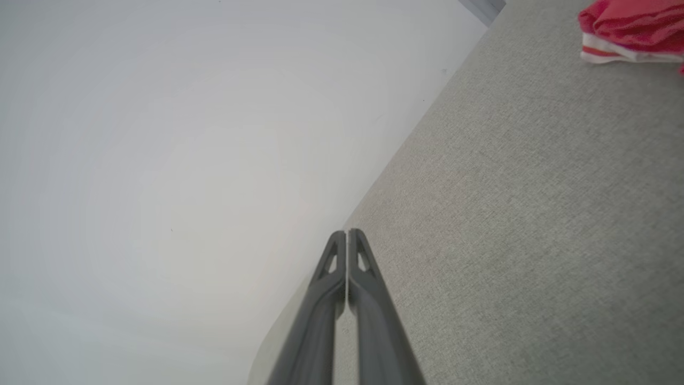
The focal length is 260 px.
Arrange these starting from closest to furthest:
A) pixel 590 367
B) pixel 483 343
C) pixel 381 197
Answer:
1. pixel 590 367
2. pixel 483 343
3. pixel 381 197

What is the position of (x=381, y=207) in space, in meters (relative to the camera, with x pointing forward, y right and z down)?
(0.363, 0.053, 0.022)

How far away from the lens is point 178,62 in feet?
1.46

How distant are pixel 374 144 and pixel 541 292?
0.43 metres

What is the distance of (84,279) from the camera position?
593 millimetres

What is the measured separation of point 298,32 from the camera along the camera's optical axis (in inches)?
17.61

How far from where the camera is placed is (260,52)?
1.483ft

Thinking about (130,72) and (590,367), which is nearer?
(590,367)

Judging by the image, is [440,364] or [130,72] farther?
[130,72]

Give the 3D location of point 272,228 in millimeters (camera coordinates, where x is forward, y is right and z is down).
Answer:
(606, -158, 85)

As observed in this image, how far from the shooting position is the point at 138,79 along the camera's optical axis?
0.44 metres

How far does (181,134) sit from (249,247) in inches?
11.22

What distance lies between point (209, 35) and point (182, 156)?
8.83 inches

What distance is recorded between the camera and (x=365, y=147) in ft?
1.80

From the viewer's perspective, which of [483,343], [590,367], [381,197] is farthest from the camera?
[381,197]

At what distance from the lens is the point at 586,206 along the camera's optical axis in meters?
0.15

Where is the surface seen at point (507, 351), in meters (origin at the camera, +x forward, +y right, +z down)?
(0.154, 0.097, 0.094)

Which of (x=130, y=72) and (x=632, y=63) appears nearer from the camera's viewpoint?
(x=632, y=63)

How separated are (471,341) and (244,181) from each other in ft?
1.58

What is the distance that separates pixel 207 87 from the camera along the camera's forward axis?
0.47 metres

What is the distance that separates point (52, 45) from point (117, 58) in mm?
97

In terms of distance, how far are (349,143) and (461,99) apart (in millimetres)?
257

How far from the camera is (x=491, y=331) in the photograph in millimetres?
166
